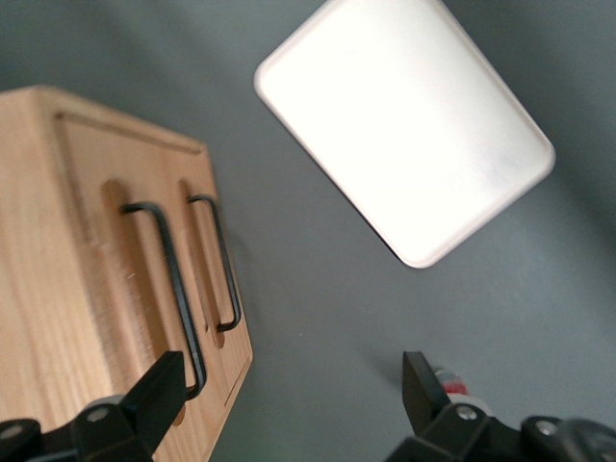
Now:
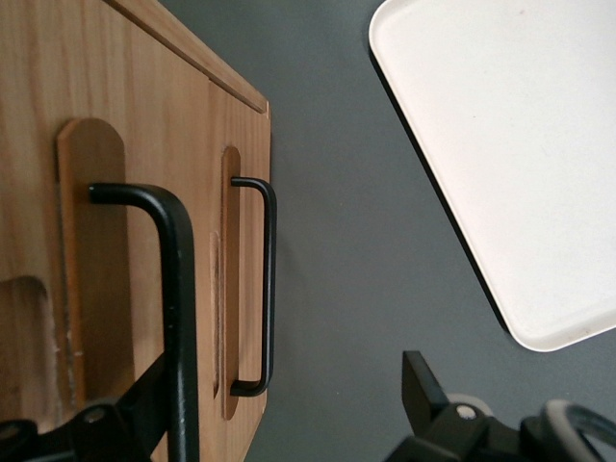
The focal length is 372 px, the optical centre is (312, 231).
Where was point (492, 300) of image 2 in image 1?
[384, 242]
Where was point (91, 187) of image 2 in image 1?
[121, 207]
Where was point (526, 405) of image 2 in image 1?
[427, 308]
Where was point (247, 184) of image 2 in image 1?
[198, 198]
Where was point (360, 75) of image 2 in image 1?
[259, 114]
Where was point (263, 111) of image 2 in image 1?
[200, 151]
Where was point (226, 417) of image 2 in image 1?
[218, 346]
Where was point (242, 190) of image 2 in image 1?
[195, 203]
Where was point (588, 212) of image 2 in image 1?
[428, 169]
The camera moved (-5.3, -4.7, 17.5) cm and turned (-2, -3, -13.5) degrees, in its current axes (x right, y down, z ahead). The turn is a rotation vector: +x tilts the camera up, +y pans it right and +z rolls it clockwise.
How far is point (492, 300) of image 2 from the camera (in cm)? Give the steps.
In image 1: (384, 242)
Lens distortion: small
Corrected for the turn = (384, 242) rotated by (2, 3, 13.5) degrees = (401, 248)
Disparity in x = 401 - 492 = -91 px
Pixels from centre = 401 - 312 = 89 px
Depth = (focal length × move right - pixels from centre × move ahead) / disparity = (372 × (-5.3) - 89 × 17.5) / (-91) = (-1971.6 - 1557.5) / (-91) = -3529.1 / (-91) = 38.8 cm
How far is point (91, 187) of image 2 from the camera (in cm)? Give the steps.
In image 1: (121, 207)
Lens distortion: small
Corrected for the turn = (121, 207) rotated by (2, 3, 13.5) degrees = (156, 154)
Disparity in x = 156 - 91 = 65 px
Pixels from centre = 156 - 312 = -156 px
Depth = (focal length × move right - pixels from centre × move ahead) / disparity = (372 × (-5.3) - (-156) × 17.5) / 65 = (-1971.6 - (-2730)) / 65 = 758.4 / 65 = 11.7 cm
